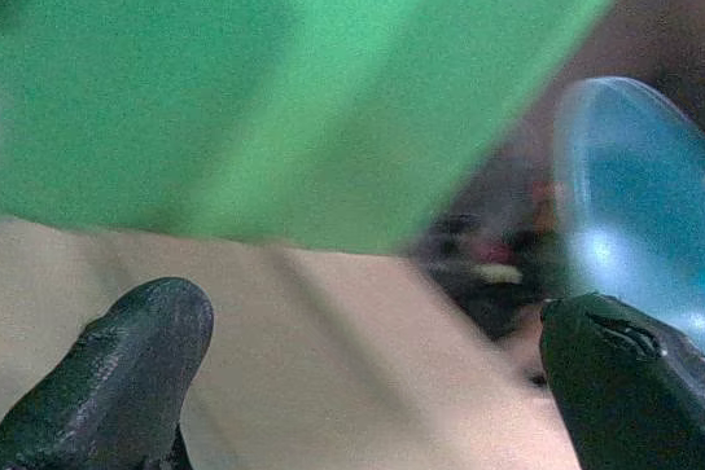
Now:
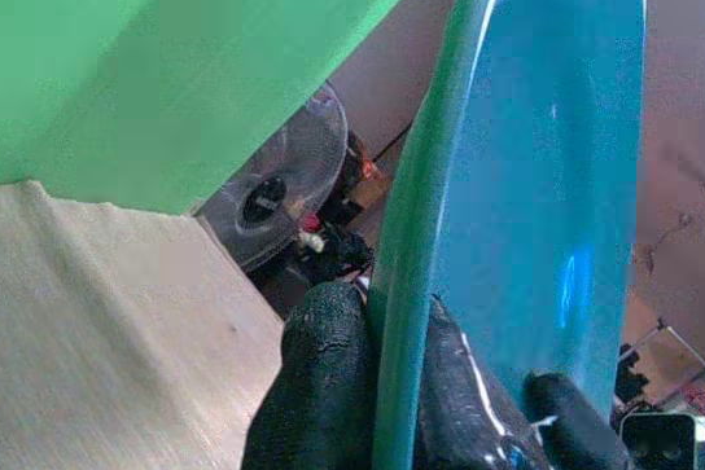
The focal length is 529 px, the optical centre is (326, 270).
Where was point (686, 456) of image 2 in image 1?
out of view
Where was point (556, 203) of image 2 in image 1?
out of view
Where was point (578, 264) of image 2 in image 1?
out of view
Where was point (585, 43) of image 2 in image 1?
out of view
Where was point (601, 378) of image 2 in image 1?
out of view
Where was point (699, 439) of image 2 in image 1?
out of view
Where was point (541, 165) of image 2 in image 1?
out of view
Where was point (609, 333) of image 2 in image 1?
out of view
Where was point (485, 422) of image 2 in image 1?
on the gripper
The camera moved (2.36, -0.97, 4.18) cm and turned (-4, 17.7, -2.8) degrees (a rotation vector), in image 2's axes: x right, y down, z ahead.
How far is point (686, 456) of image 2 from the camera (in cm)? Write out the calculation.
Match in image 1: out of view, so can't triangulate
Depth ≈ 26.6 cm
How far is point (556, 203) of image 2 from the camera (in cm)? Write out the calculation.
Match in image 1: out of view, so can't triangulate
Depth ≈ 19.2 cm
